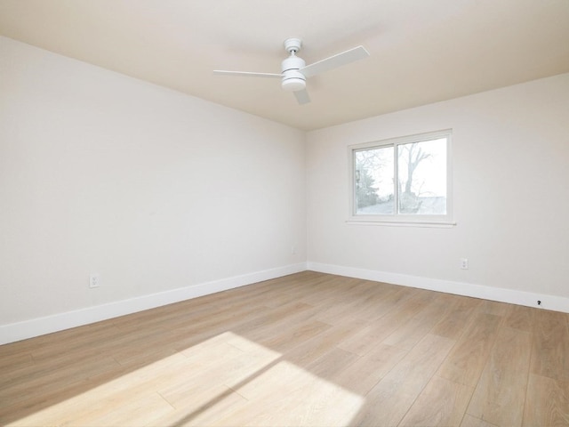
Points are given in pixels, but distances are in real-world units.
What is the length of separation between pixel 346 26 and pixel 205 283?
301cm

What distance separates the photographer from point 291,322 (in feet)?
8.72

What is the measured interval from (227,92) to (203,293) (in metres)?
2.39

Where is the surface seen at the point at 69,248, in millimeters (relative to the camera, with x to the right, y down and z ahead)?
(-1905, 312, 2529)

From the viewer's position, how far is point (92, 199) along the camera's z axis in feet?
8.71

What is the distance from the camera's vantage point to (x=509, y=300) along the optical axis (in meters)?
3.13

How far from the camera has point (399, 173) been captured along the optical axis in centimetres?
409

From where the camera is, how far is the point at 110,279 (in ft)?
9.05

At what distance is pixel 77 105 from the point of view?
102 inches

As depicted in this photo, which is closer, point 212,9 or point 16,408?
point 16,408

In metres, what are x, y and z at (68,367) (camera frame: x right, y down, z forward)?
(-1.43, 1.02, 1.89)

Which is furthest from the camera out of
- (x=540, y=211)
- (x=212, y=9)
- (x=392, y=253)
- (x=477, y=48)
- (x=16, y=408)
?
(x=392, y=253)

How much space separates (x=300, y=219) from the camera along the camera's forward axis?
193 inches

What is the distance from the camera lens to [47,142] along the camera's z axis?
95.7 inches

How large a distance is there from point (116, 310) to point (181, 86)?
242cm

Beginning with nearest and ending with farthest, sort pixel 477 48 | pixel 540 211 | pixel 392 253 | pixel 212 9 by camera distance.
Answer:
pixel 212 9 < pixel 477 48 < pixel 540 211 < pixel 392 253

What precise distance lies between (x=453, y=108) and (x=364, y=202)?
169 cm

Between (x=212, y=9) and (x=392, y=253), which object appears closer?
(x=212, y=9)

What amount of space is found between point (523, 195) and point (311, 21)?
2.86 meters

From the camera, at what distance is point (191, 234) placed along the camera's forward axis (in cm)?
341

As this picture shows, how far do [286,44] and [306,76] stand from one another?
0.91ft

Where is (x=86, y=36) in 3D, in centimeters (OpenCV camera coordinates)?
(-153, -137, 221)

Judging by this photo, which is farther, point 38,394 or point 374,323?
point 374,323
